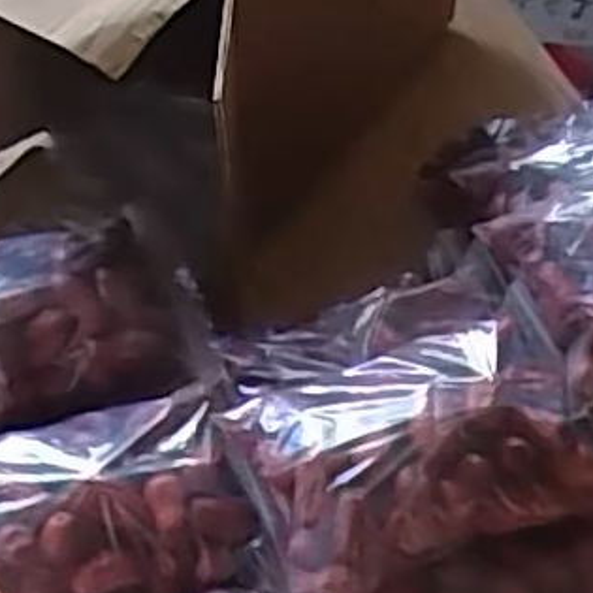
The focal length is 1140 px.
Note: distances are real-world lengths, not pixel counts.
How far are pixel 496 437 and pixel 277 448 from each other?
10.0cm

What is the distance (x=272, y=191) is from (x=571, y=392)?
0.413m

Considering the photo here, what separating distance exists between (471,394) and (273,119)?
1.205 ft

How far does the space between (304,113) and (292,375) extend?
28.6 centimetres

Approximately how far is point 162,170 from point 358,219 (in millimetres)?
160

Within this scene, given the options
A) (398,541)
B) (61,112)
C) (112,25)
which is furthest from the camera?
(61,112)

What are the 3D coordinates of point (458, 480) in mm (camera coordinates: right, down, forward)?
(70, 80, 498)

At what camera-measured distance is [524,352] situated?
21.31 inches

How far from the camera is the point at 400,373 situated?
534 mm

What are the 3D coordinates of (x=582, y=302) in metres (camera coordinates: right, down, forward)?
(0.132, 0.002, 0.521)

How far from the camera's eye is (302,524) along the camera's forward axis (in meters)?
0.511

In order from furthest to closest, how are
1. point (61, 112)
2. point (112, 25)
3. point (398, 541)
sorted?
point (61, 112) > point (112, 25) > point (398, 541)

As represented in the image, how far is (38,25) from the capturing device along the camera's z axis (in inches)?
23.33

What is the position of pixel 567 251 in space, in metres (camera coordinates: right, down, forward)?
(0.129, -0.021, 0.536)

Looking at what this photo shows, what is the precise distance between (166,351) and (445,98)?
48.8 cm

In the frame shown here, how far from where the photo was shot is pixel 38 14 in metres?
0.597

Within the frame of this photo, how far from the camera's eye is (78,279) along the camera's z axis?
1.995 ft

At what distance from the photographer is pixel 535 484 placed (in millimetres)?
502

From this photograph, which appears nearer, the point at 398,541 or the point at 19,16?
the point at 398,541

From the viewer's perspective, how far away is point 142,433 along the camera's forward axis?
56.0cm

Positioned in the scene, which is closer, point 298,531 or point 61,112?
point 298,531

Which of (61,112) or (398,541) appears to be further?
(61,112)

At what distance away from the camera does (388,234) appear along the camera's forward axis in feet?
2.991
